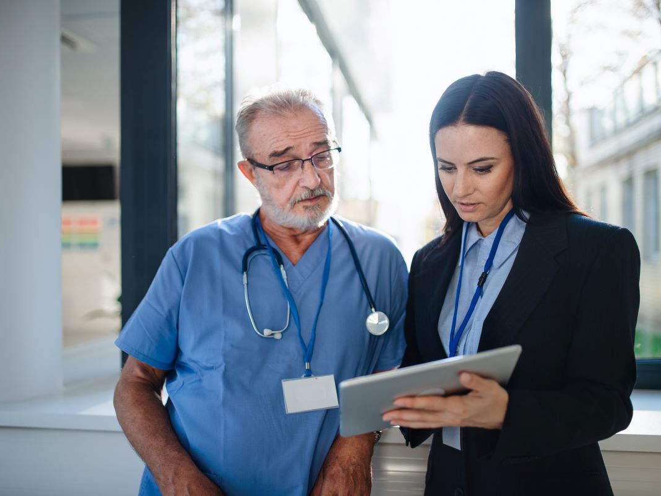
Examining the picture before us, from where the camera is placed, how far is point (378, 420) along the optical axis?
0.97 metres

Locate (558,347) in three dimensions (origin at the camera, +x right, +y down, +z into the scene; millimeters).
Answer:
(436, 191, 1038)

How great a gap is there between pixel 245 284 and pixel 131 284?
88cm

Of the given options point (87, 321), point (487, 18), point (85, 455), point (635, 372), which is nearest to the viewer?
point (635, 372)

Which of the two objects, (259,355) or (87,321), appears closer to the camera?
(259,355)

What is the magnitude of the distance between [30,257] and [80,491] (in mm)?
825

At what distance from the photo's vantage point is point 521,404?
0.95 meters

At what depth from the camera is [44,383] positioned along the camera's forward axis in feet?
6.42

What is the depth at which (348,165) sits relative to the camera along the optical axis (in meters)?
5.83

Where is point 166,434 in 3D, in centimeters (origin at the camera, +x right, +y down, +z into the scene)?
(-41, 47, 134)

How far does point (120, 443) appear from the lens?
171cm

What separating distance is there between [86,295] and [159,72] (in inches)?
234

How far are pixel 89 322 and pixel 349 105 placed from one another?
428 centimetres

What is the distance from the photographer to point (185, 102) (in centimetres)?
315

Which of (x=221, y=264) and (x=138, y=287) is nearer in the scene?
(x=221, y=264)

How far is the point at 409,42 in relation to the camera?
424cm

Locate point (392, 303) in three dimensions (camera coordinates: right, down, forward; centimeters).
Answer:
(17, 15, 147)

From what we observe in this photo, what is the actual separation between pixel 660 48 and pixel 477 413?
175 centimetres

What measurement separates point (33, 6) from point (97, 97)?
11.1 ft

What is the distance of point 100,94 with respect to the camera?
496 cm

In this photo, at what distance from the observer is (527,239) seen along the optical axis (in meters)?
1.10

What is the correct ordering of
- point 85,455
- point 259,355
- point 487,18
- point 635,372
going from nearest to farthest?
point 635,372, point 259,355, point 85,455, point 487,18
